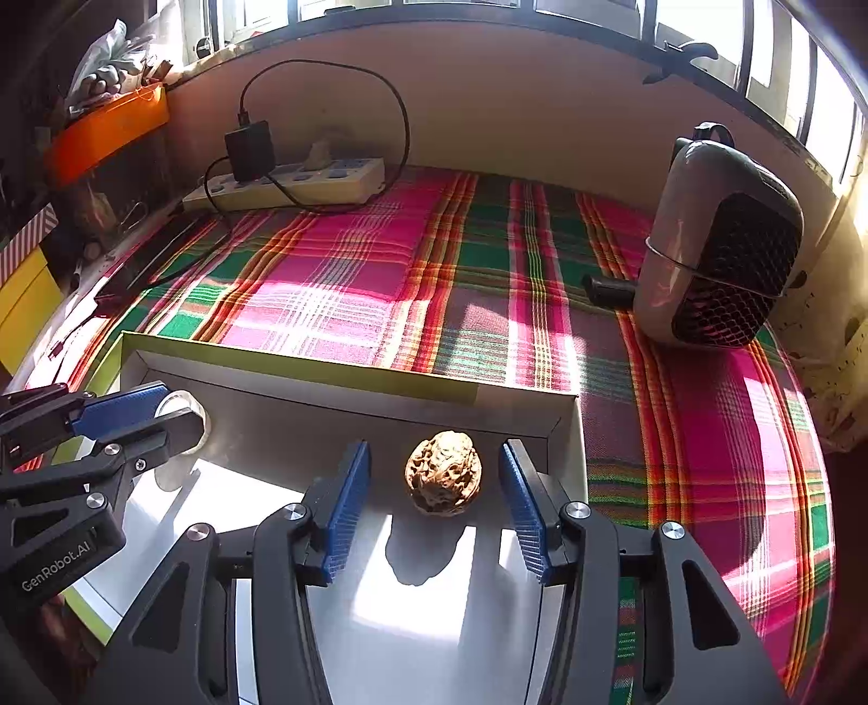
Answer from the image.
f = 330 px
### Measured from the camera, what are the coordinates of the walnut along x right, y down, z forward? Please use mm.
(4, 35, 103)

